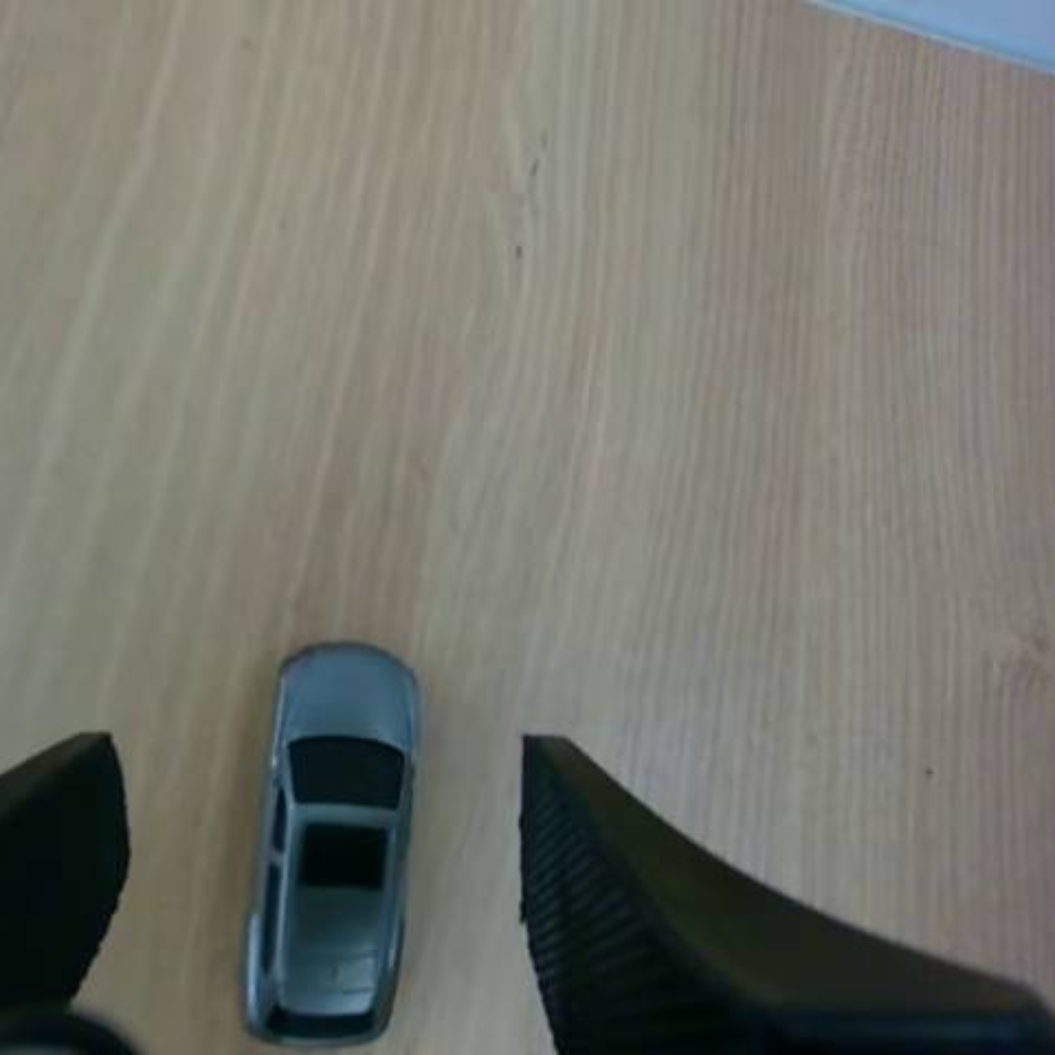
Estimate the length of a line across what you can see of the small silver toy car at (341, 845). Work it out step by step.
Actual span ~ 2.4 cm
Edge pixels: (261, 839), (406, 851)
Span in the image = sqrt((406 - 261)**2 + (851 - 839)**2) = 145 px
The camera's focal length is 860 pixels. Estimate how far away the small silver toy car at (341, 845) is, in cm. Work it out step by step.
Distance = focal length * actual span / span in the image = 860 * 2.4 / 145 = 14.2 cm
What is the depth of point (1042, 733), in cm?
19.1
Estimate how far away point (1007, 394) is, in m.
0.209
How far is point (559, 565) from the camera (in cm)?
18.1
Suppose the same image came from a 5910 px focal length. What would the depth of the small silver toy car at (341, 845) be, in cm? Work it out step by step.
Distance = focal length * actual span / span in the image = 5910 * 2.4 / 145 = 97.8 cm
